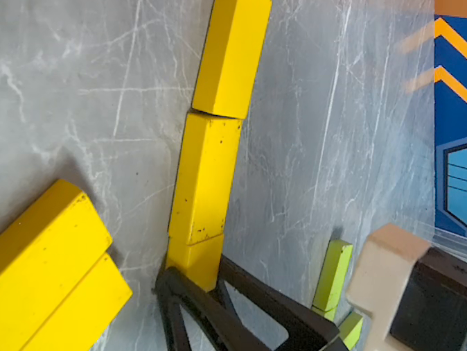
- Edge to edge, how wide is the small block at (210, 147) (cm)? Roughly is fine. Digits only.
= 3
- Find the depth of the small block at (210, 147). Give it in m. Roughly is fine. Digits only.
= 0.23
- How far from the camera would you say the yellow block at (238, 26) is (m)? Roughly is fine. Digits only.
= 0.22
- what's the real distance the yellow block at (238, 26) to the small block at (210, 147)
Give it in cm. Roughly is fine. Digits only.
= 6
